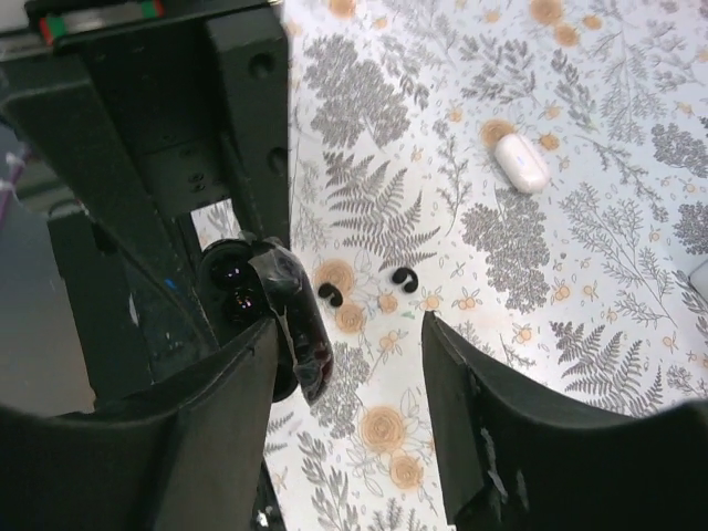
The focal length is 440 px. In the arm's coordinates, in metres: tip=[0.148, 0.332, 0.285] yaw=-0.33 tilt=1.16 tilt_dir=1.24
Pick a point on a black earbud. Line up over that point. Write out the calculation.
Black earbud: pixel (404, 273)
Going straight down, the gripper lands at: (352, 372)
Error right in the picture ~ 0.050 m
Error up in the picture ~ 0.092 m
Picture right, in the arm's axes = (cos(yaw), sin(yaw)) = (cos(-0.33), sin(-0.33)) = (0.946, -0.324)
Picture up, in the arm's axes = (-sin(yaw), cos(yaw)) = (0.324, 0.946)
Move = error right * picture right + error up * picture up = 0.050 * (0.946, -0.324) + 0.092 * (0.324, 0.946) = (0.077, 0.071) m
Goal = tip + move = (0.148, 0.332) + (0.077, 0.071) = (0.225, 0.403) m
Distance to move = sqrt(0.077**2 + 0.071**2) = 0.105 m
Lined up before the move (within 0.02 m)? 0.105 >= 0.02, so no
